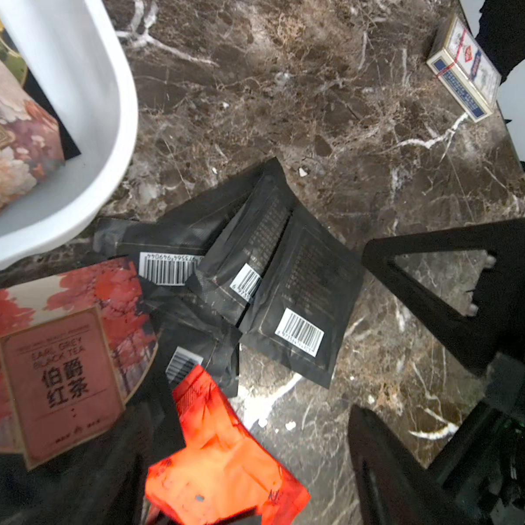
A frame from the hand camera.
- If the gripper moves 8.1 centimeters in the direction it points, is it still short of the black bag at (198, 340), or not? (Y/N)
- N
- Horizontal alignment with the black bag at (198, 340) requires moving which way, left or right? Reply in plain English.
- Left!
